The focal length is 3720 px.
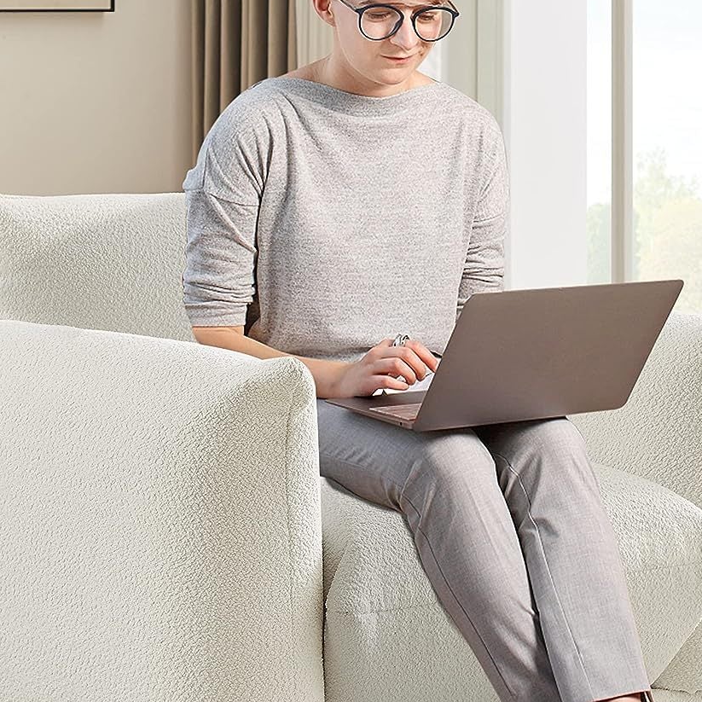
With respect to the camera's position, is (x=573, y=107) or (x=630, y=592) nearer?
(x=630, y=592)

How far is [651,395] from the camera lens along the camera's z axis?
4.82 meters

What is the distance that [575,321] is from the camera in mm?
4111

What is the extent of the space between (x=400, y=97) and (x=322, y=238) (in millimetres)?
265

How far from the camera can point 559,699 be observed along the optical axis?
403 centimetres

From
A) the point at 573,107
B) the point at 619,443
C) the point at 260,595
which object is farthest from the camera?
the point at 573,107

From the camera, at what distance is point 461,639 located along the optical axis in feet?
14.1

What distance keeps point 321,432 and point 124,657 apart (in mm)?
420

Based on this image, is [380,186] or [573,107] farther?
[573,107]

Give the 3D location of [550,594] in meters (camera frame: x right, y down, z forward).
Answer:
(0.22, 0.27, 4.06)

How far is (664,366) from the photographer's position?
15.8ft

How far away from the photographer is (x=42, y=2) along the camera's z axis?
25.5ft

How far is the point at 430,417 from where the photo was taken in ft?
13.6

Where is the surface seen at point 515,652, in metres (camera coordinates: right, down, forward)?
(0.18, 0.33, 4.04)

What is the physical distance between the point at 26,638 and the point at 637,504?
76cm

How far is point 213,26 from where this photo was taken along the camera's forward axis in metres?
7.95

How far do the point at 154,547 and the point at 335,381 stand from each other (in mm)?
455

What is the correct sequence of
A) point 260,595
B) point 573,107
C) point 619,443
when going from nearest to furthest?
1. point 260,595
2. point 619,443
3. point 573,107

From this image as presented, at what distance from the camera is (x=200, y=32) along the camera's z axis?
803cm

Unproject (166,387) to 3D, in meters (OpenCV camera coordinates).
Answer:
(-0.20, 0.04, 4.08)

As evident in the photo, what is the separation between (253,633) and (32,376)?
50 centimetres

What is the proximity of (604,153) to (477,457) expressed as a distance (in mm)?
3187
